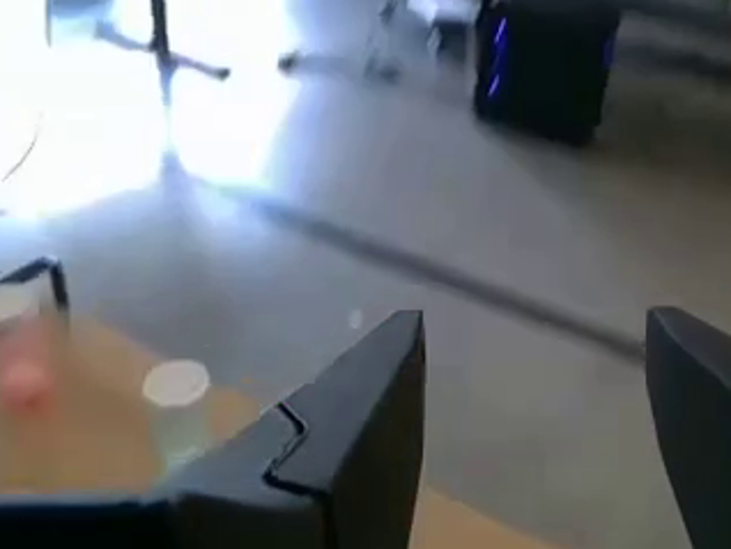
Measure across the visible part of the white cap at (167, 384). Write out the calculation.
True size ≈ 2.6 cm
Edge pixels: (143, 384), (208, 384)
Size in pixels = 208 − 143 = 65 px
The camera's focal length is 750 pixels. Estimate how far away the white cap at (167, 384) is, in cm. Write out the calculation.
Distance = focal length × true size ÷ size in pixels = 750 × 2.6 ÷ 65 = 30.0 cm
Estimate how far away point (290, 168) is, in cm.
256.2
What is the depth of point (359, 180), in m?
2.552
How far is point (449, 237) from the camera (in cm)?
232.0
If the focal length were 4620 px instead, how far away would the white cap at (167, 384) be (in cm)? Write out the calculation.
Distance = focal length × true size ÷ size in pixels = 4620 × 2.6 ÷ 65 = 184.8 cm
